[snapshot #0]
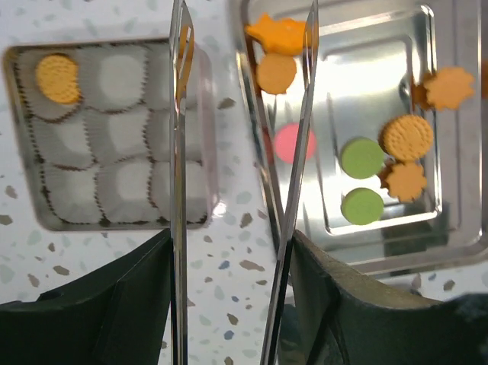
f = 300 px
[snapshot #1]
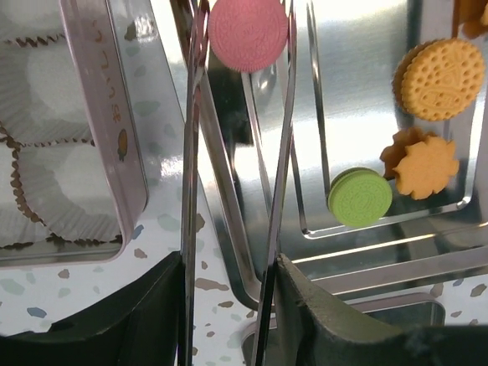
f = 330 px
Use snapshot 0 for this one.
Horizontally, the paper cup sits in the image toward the left.
